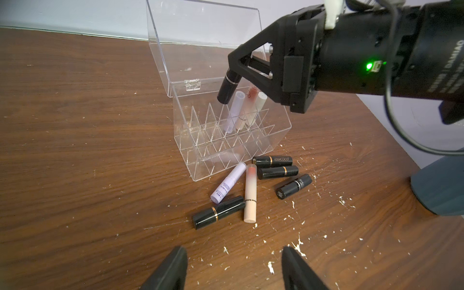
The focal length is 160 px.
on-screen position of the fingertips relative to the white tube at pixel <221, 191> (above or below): Below
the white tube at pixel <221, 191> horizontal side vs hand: Left
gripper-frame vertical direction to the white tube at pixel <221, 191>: Down
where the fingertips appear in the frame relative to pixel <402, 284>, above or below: Above
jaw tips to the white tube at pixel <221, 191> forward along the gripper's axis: 137 millimetres
